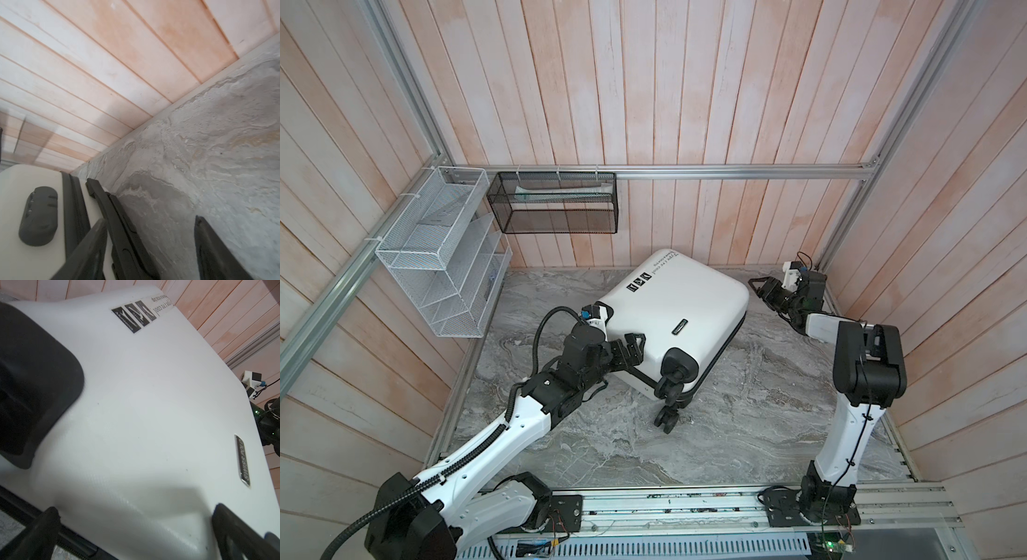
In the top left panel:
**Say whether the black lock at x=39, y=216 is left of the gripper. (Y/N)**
Y

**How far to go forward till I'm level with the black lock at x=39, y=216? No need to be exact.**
Around 6 cm forward.

